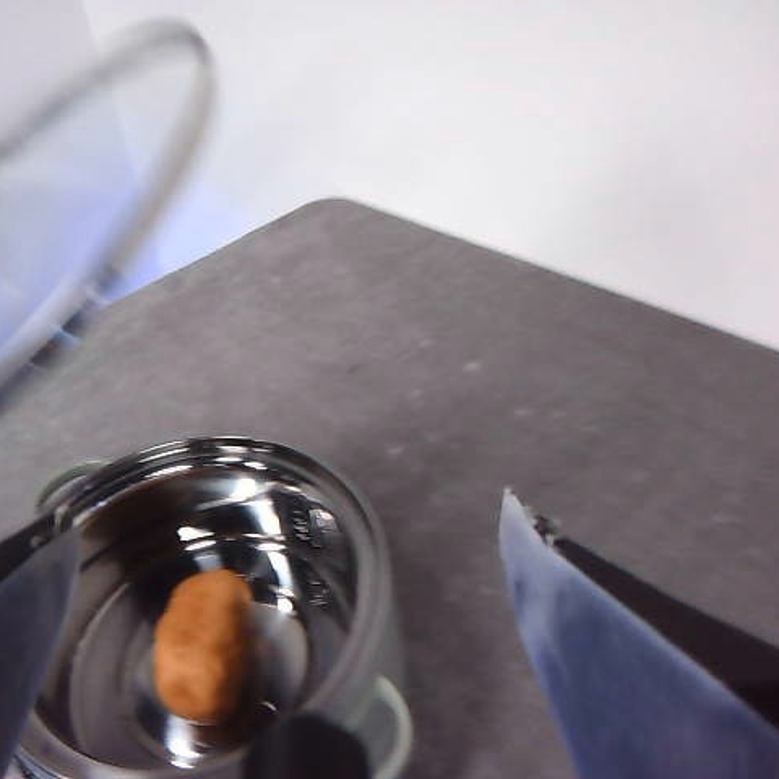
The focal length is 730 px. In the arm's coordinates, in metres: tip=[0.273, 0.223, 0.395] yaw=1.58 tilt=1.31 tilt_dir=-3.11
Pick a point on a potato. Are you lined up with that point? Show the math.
Potato: pixel (203, 645)
Spot straight below the gripper: below the picture
Offset right in the picture: about -0.070 m
Offset up in the picture: about 0.163 m
Picture right, in the arm's axes = (cos(yaw), sin(yaw)) = (cos(1.58), sin(1.58)) = (-0.009, 1.000)
Picture up, in the arm's axes = (-sin(yaw), cos(yaw)) = (-1.000, -0.009)
Move = offset right * picture right + offset up * picture up = -0.070 * (-0.009, 1.000) + 0.163 * (-1.000, -0.009) = (-0.162, -0.071) m
New position = tip + move = (0.273, 0.223) + (-0.162, -0.071) = (0.111, 0.152) m
Distance to move = sqrt((-0.162)^2 + (-0.071)^2) = 0.177 m
Lined up (within 0.02 m)? 0.177 >= 0.02, so no
